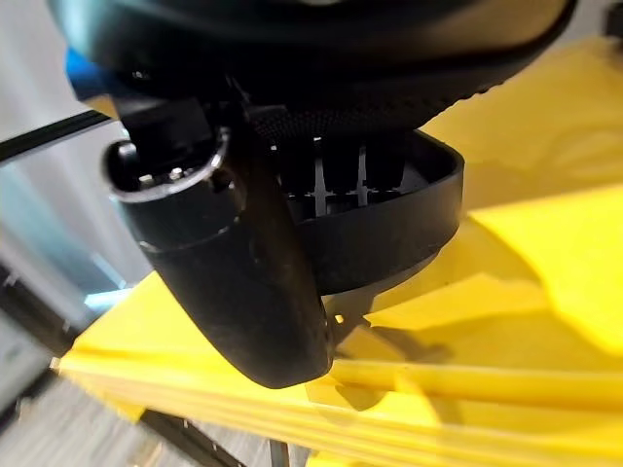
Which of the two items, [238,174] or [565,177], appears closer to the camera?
[238,174]

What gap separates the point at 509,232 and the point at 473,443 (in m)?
0.089

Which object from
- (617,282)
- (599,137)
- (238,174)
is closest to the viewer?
(238,174)

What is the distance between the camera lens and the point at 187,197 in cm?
4.7

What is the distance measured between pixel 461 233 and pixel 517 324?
2.23 inches

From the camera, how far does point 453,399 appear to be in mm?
87

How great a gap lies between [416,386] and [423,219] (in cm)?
5.4

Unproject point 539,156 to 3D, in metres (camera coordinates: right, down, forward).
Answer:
(0.132, -0.050, 0.168)

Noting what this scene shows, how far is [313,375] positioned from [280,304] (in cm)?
2.8

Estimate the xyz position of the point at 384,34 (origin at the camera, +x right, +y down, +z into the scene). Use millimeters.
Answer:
(12, -32, 45)

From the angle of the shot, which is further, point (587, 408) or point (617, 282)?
point (617, 282)

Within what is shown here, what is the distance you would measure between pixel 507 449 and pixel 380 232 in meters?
0.066

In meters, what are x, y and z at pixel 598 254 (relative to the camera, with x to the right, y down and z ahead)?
(0.105, 0.004, 0.105)

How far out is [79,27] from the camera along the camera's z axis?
4.2 cm

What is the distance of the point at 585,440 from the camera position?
6.9cm

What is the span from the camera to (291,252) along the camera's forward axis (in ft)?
0.202

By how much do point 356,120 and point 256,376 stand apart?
0.069m

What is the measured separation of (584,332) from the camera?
84 mm

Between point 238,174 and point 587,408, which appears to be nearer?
point 238,174

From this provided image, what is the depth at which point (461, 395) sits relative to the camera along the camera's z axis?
3.43 inches

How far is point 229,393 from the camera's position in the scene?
0.420 ft

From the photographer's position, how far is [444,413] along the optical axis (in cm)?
8.5

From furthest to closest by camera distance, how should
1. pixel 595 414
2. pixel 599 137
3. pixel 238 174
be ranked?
pixel 599 137 → pixel 595 414 → pixel 238 174
